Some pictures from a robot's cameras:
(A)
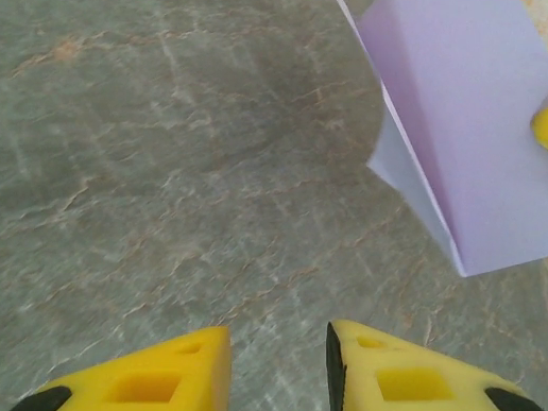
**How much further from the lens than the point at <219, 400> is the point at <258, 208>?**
179 mm.

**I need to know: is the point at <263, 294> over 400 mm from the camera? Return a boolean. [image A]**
False

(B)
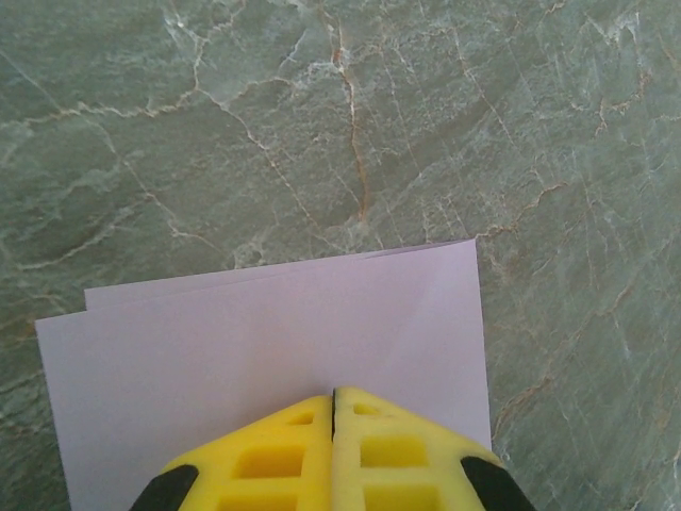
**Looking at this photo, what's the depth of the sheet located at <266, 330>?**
85 mm.

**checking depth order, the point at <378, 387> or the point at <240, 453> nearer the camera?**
The point at <240, 453>.

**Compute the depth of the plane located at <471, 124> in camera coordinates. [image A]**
234 mm.

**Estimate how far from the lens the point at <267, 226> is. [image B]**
85 mm.

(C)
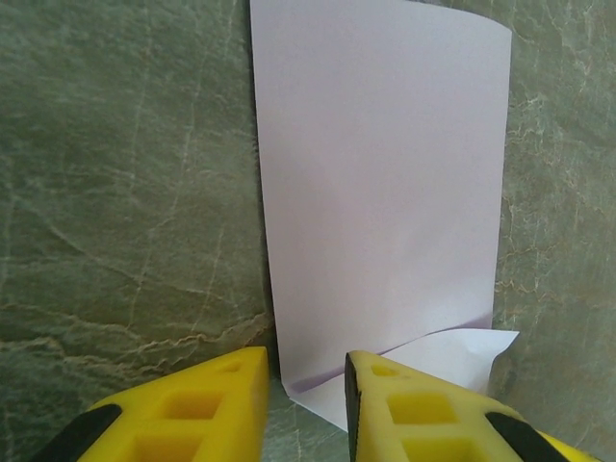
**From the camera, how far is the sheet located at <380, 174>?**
109 mm.

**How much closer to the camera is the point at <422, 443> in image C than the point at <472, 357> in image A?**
301 mm.

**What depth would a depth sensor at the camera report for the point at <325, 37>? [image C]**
92 mm.

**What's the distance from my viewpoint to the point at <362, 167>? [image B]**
96 mm.

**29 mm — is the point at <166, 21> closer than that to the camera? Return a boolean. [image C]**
False

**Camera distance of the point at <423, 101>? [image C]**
116 mm.

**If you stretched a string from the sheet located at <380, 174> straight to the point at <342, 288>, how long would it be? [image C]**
34 mm.

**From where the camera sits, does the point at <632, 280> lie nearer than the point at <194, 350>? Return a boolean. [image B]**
False

